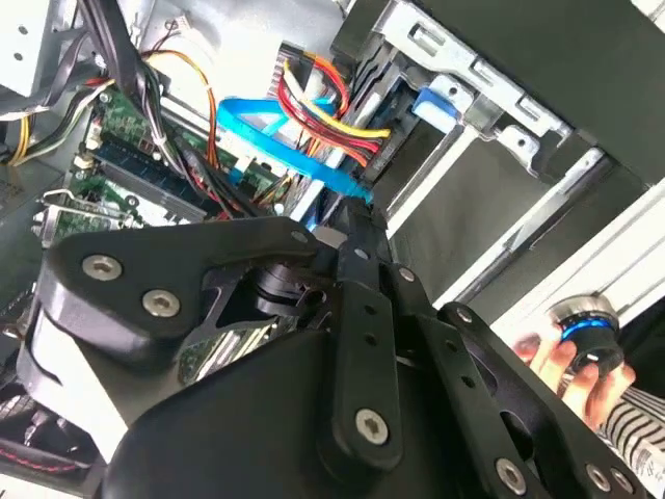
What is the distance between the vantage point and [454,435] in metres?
0.072

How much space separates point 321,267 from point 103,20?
0.482 ft

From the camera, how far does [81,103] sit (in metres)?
0.295

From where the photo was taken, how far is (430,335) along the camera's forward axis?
0.308ft

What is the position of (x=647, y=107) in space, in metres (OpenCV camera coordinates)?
(0.109, -0.048, 0.140)

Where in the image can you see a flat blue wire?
[276,149]

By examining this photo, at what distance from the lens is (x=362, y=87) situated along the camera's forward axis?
21.1 cm

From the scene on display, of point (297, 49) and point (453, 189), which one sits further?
point (453, 189)

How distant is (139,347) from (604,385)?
467 mm

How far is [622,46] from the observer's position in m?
0.130

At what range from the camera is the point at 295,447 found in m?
0.062

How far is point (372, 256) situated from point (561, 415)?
0.215 ft

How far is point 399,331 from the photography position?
10.6 centimetres

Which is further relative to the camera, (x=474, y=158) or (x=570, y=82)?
(x=474, y=158)

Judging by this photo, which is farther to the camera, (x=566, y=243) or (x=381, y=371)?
(x=566, y=243)

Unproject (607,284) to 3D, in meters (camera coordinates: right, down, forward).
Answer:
(0.270, 0.036, 0.398)

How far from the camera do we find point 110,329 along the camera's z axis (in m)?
0.066

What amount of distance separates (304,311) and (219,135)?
237mm
